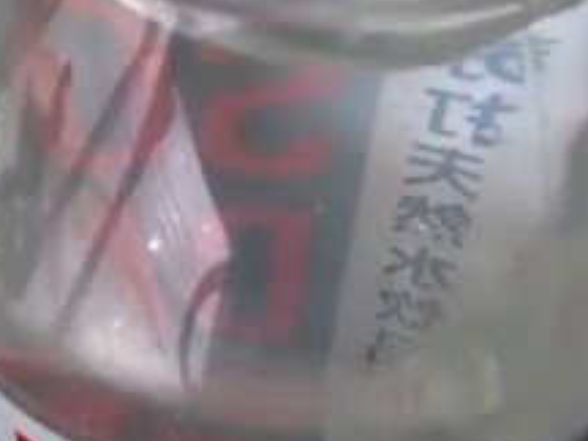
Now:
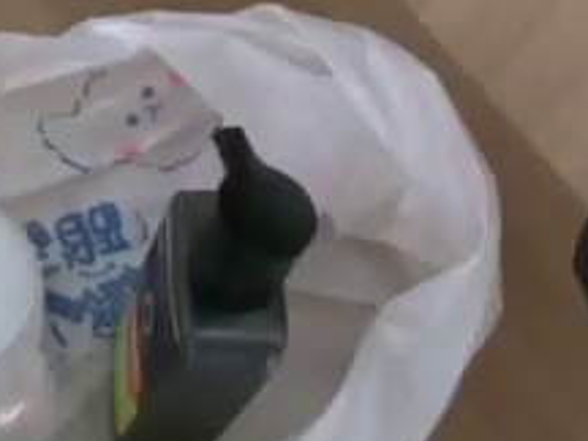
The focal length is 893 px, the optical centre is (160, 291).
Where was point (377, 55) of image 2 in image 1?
out of view
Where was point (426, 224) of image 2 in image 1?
out of view
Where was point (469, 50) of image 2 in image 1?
out of view
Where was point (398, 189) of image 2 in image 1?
out of view
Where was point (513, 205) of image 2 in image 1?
out of view
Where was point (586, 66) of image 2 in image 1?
out of view
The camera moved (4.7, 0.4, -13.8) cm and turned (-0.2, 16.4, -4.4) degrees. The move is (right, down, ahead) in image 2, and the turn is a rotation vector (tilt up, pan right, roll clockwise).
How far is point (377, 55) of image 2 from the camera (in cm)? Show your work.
Match in image 1: out of view, so can't triangulate
Depth by eye: about 35.2 cm
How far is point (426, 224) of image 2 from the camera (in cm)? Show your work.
Match in image 1: out of view, so can't triangulate
Depth by eye: about 34.1 cm
